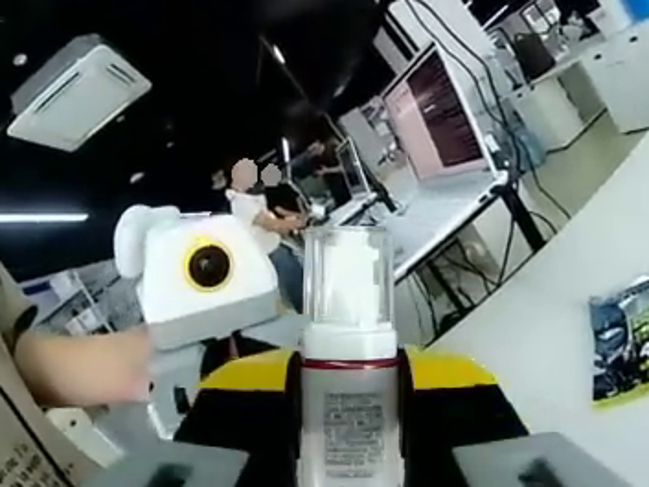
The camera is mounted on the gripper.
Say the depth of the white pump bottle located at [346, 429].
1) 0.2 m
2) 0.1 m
2
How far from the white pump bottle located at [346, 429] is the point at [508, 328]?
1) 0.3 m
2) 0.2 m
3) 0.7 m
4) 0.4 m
4
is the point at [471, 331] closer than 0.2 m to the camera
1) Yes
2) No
2
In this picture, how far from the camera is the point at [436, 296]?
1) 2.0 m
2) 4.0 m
1
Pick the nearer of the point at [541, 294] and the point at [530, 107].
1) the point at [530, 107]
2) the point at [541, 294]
2
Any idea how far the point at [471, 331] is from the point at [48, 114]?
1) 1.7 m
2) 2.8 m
2
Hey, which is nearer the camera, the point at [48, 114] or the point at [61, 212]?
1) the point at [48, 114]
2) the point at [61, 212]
1
